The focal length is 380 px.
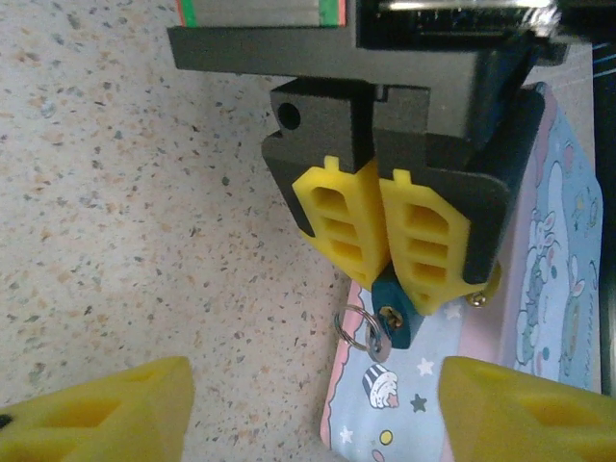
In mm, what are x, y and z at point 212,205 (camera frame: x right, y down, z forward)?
(-38, -12, 148)

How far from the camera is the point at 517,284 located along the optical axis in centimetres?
14.5

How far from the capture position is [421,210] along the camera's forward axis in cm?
8.3

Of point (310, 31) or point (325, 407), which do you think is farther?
point (325, 407)

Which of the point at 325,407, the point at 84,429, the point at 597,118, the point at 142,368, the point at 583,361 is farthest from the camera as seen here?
the point at 597,118

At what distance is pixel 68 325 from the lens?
117 millimetres

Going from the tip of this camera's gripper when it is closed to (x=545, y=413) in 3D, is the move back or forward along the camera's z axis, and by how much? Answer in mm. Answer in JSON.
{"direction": "back", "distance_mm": 21}

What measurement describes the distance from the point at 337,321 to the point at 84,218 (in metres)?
0.12

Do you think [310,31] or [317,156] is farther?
[317,156]

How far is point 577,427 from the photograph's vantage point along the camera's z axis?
60 millimetres

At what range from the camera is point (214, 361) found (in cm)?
14.7

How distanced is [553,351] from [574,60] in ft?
1.36

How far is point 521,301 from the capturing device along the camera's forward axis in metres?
0.15

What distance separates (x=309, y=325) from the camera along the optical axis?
0.18 meters

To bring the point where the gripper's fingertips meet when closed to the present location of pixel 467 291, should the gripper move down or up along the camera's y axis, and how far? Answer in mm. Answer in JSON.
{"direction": "up", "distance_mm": 20}

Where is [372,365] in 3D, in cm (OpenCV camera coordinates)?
(2.7, 5.7, 16.4)

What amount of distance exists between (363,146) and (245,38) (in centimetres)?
3.2

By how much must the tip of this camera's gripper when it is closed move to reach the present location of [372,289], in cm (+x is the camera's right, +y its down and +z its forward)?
(1.8, -1.8, 2.4)

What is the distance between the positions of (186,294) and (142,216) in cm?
3.3

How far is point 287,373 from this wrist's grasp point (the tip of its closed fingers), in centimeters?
8.2

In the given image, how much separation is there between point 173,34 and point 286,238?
10.2 cm

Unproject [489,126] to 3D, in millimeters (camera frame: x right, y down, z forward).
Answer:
(30, -18, 63)

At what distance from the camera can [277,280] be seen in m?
0.17

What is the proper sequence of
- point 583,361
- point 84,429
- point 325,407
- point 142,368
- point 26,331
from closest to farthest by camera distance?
1. point 84,429
2. point 142,368
3. point 26,331
4. point 325,407
5. point 583,361

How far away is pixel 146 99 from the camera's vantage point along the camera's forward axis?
133mm

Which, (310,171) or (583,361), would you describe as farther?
(583,361)

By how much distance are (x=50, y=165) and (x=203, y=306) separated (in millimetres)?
70
